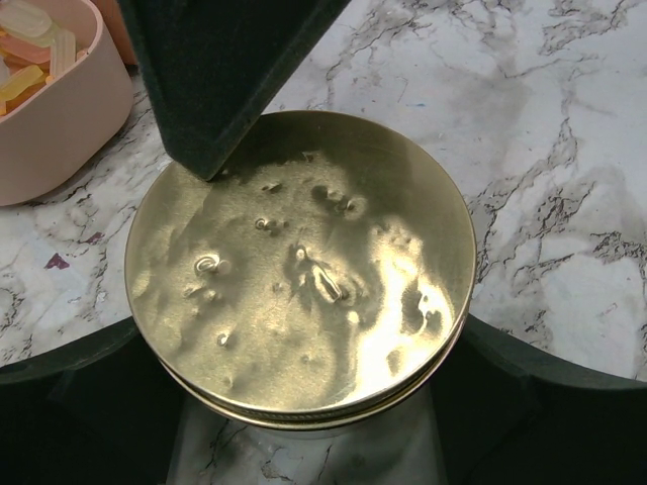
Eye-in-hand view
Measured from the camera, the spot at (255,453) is 13 centimeters away.
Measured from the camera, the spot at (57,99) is 15 centimeters away.
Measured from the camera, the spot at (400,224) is 9 centimeters away.
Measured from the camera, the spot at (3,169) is 15 centimeters away.
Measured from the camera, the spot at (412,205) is 9 centimeters away.
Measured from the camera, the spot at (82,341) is 9 centimeters away.
